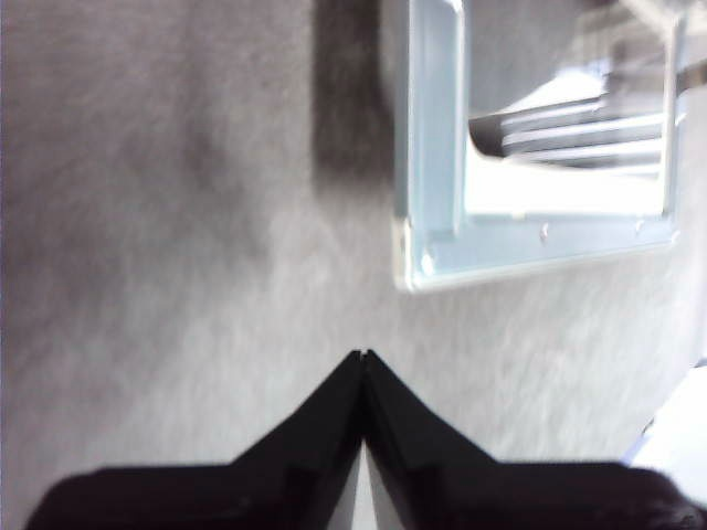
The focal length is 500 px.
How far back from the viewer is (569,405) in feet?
1.21

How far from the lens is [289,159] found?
6.63 inches

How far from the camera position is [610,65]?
1.147 feet

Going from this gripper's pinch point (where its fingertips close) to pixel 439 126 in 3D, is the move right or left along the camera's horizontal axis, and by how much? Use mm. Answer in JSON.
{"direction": "right", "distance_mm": 21}

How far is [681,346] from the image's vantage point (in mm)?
607

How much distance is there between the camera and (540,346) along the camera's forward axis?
322mm

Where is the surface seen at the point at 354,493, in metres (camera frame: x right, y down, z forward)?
(-0.002, 0.049, 0.109)

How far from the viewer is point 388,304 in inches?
8.33

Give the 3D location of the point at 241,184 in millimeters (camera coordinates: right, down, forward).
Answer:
(-38, -25, 156)

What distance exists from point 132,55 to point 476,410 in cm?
23.1

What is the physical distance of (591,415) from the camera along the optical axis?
0.41 m

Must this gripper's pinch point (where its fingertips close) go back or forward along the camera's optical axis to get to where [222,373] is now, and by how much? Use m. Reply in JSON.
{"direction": "forward", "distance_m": 0.035}

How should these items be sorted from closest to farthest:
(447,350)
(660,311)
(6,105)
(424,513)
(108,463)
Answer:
(424,513) < (6,105) < (108,463) < (447,350) < (660,311)

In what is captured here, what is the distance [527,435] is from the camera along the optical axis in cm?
32.2

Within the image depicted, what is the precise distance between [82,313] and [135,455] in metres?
0.04

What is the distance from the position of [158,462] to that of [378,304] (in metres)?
0.10

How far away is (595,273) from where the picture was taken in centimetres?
37.8

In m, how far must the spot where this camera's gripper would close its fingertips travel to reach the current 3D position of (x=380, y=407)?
0.03

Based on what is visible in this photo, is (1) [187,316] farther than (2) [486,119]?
No

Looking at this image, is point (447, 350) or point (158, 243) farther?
point (447, 350)

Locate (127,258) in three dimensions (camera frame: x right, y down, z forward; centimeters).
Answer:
(-6.3, -0.2, 13.4)

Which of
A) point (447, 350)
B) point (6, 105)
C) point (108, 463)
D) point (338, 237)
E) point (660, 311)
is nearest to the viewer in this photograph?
point (6, 105)

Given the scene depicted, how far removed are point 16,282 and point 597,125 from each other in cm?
34.5

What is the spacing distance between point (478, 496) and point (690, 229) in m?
0.64

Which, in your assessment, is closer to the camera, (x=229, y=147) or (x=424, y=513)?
(x=424, y=513)

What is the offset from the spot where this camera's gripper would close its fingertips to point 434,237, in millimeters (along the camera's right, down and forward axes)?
(21, -38, 26)

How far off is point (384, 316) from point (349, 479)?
0.367ft
